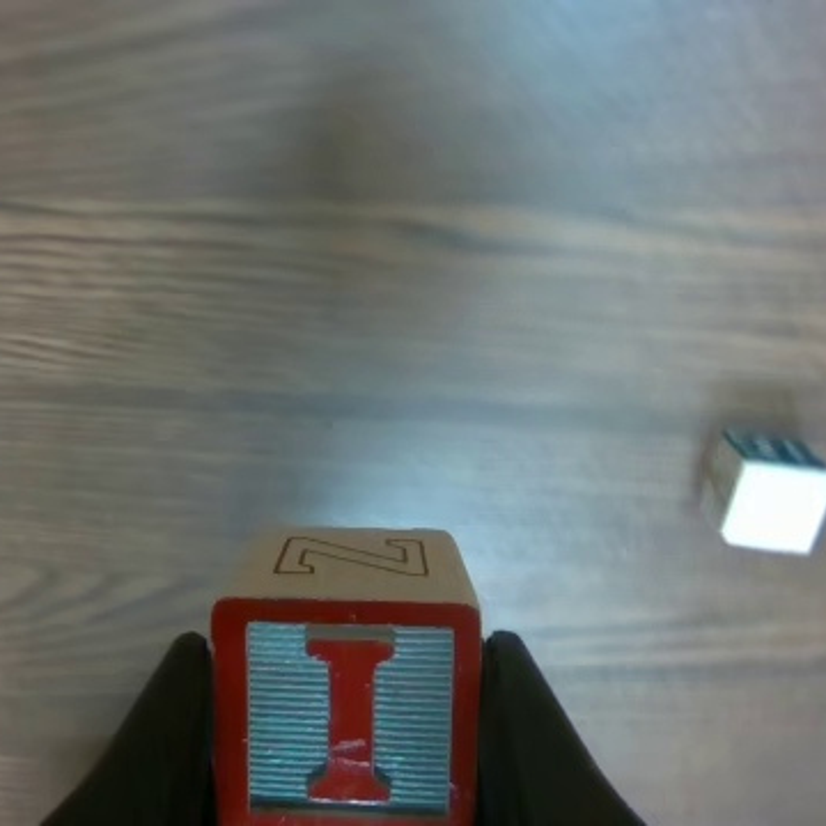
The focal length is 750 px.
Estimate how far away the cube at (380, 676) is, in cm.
8.3
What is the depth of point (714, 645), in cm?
31.5
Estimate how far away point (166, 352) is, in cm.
29.0
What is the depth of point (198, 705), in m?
0.080
